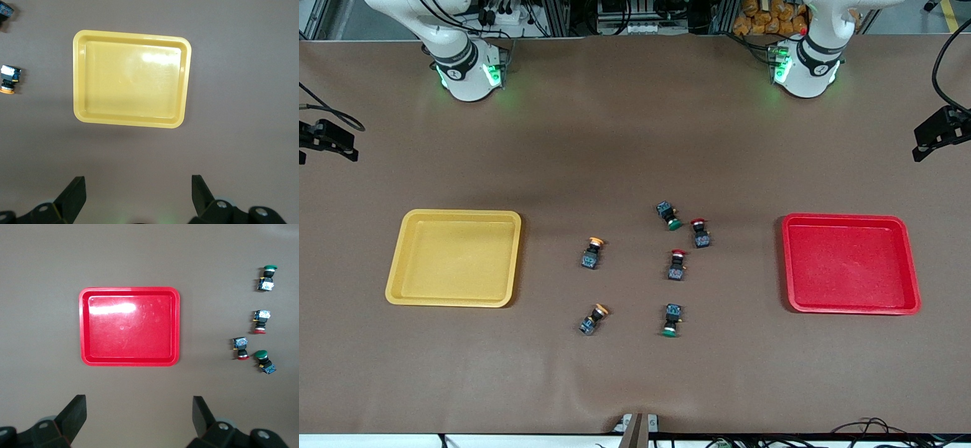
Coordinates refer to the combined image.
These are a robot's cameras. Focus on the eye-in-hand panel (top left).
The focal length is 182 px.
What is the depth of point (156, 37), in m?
0.49
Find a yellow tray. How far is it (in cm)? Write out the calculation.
Position in the image: (132, 78)
Edges: (73, 75), (188, 83)
Size in pixels = sqrt((188 - 73)^2 + (83 - 75)^2) = 115 px
True size: about 33.1 cm
Distance = focal length * true size / size in pixels = 182 * 33.1 / 115 = 52.4 cm
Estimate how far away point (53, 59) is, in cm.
53.3
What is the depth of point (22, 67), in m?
0.54
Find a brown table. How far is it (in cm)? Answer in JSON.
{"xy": [243, 93], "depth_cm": 54.9}
